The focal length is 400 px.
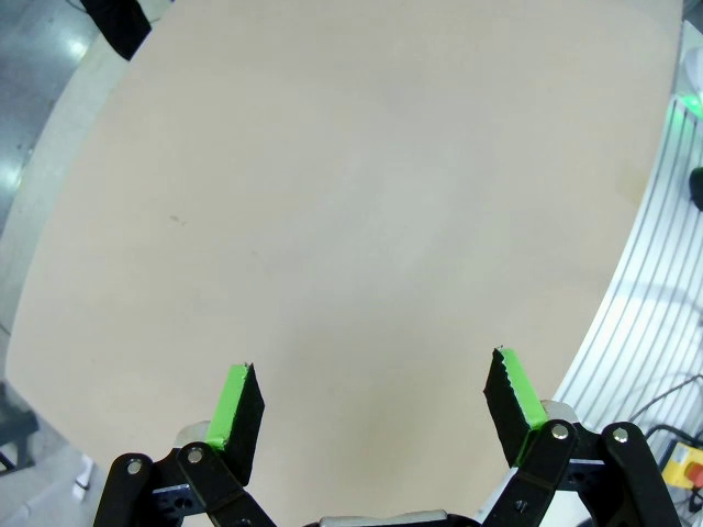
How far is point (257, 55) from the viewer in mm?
378

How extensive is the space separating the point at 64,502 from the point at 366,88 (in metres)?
2.181

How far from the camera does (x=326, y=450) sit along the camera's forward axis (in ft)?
1.226

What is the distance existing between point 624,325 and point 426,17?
20.03 inches

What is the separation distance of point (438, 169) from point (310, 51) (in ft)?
0.608

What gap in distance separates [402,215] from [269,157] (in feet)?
0.466

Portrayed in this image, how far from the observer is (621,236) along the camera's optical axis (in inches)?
14.43

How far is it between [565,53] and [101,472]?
2.005 meters

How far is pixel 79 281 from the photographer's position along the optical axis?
38.4 centimetres

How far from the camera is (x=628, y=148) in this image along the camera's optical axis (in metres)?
0.366

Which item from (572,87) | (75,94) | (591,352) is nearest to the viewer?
(572,87)

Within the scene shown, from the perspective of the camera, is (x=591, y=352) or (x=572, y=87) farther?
(x=591, y=352)

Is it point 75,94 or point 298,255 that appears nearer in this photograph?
point 298,255

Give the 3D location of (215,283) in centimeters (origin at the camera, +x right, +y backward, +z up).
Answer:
(-13.4, -37.8, -1.4)

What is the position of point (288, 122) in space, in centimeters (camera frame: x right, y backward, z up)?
(-6.3, -37.7, 14.7)

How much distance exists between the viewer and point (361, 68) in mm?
375

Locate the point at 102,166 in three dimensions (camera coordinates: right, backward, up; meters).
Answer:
(-0.284, -0.384, 0.118)

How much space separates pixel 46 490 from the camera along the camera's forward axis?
1349mm

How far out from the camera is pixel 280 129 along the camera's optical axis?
0.377m

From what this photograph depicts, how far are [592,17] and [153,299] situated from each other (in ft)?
2.046

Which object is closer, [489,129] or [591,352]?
[489,129]

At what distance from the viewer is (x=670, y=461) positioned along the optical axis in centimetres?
47.0

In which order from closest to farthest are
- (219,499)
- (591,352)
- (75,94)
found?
(219,499) → (591,352) → (75,94)
